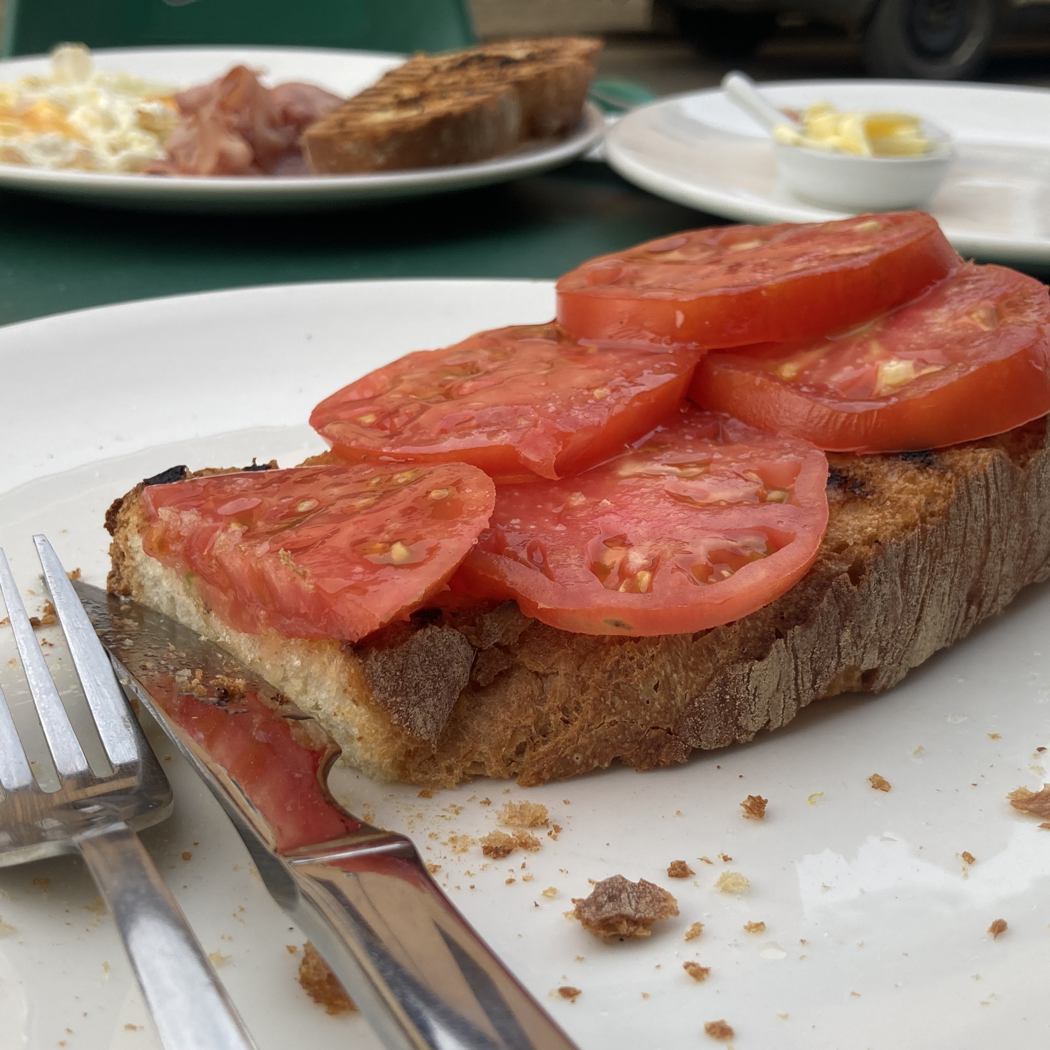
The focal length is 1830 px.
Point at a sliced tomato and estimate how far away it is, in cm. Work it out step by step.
Location: (755, 282)
Endpoints: (556, 310), (956, 256)
Span in pixels = sqrt((956 - 556)^2 + (310 - 256)^2) = 404 px
Real span ≈ 8.5 cm
Depth = focal length * real span / span in pixels = 1830 * 8.5 / 404 = 38.5 cm
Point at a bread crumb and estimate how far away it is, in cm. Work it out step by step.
Location: (623, 907)
Endpoints: (574, 913), (676, 902)
Span in pixels = sqrt((676 - 574)^2 + (913 - 902)^2) = 103 px
Real span ≈ 1.8 cm
Depth = focal length * real span / span in pixels = 1830 * 1.8 / 103 = 32.0 cm
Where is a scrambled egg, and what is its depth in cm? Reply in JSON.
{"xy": [36, 116], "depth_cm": 62.9}
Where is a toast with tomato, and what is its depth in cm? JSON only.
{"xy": [709, 676], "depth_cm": 34.8}
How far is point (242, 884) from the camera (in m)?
0.320
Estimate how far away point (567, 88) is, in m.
0.652
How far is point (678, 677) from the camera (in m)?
0.348
